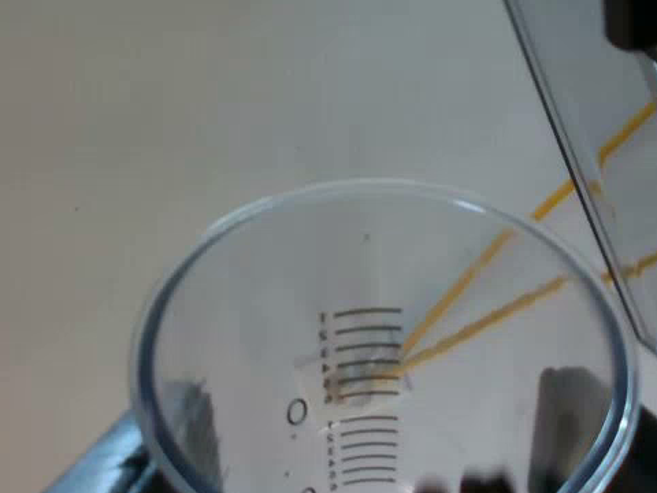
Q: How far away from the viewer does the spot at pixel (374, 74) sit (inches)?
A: about 33.4 inches
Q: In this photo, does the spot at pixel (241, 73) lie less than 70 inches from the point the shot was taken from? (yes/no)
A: yes
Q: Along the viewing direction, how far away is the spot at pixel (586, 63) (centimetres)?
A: about 85.5 centimetres
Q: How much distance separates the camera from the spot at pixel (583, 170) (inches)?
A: about 33.7 inches
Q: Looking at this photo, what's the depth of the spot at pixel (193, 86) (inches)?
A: about 30.2 inches
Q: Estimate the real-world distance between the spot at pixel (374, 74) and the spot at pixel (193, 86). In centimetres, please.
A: about 19.1 centimetres
